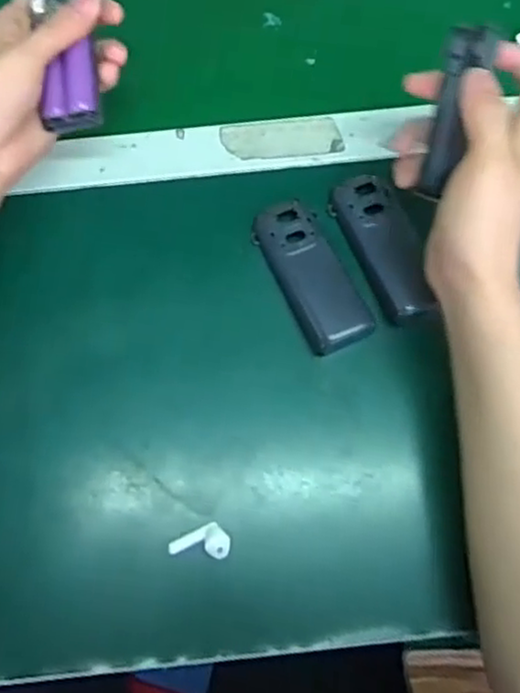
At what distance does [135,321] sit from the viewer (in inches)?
19.35

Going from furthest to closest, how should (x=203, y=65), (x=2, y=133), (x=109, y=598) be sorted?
(x=203, y=65) → (x=109, y=598) → (x=2, y=133)

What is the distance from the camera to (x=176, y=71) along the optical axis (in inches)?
25.31

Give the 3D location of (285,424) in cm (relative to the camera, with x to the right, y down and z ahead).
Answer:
(1.5, 4.7, 47.4)

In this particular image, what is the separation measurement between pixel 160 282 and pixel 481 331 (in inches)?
8.23

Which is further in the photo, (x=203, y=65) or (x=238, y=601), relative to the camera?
(x=203, y=65)

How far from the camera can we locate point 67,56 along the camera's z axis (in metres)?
0.413

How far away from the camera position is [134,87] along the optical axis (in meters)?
0.647

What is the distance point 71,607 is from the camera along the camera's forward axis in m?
0.450

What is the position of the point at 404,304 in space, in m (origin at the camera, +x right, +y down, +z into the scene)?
(0.093, -0.030, 0.481)

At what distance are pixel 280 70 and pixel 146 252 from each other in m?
0.261

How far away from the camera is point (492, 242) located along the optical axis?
0.391 metres

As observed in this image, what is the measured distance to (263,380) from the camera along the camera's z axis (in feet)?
1.582

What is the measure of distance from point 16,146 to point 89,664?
30.8 cm

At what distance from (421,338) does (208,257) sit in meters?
0.150

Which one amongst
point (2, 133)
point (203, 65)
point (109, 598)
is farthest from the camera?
point (203, 65)

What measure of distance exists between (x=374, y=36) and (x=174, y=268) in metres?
0.298

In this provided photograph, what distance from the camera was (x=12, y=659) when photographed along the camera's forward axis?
1.456 ft

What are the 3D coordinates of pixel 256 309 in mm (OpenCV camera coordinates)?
(-3, -26, 489)

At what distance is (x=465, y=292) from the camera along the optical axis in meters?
0.405

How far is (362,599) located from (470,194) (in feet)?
0.787

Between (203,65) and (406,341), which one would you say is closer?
(406,341)
